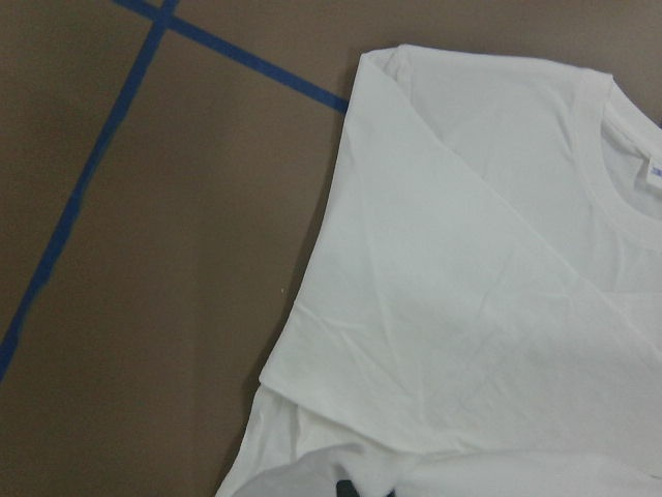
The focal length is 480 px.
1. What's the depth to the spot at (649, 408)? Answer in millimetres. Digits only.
387
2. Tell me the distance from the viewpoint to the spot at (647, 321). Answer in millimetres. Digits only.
391
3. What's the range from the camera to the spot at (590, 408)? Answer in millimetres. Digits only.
379
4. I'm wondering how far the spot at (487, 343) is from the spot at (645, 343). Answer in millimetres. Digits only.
140
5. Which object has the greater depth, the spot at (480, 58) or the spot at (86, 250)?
spot at (480, 58)
